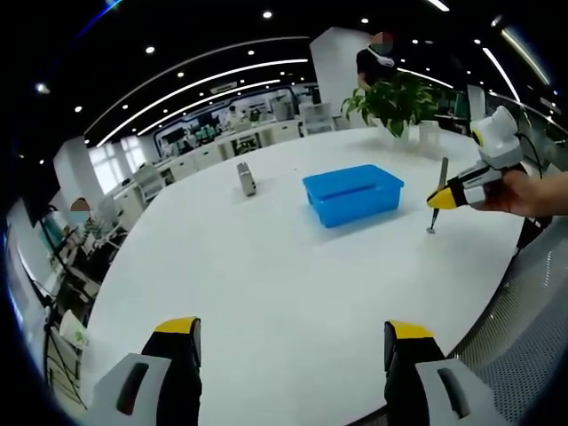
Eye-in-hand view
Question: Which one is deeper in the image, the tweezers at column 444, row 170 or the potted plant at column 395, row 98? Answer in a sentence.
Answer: Of the pair the potted plant at column 395, row 98 and the tweezers at column 444, row 170, the one farther out is the potted plant.

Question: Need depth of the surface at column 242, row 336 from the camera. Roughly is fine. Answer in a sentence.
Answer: In camera coordinates, the surface at column 242, row 336 has a depth of 19 centimetres.

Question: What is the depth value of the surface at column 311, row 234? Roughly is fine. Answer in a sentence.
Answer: In this image, the depth of the surface at column 311, row 234 is roughly 31 centimetres.

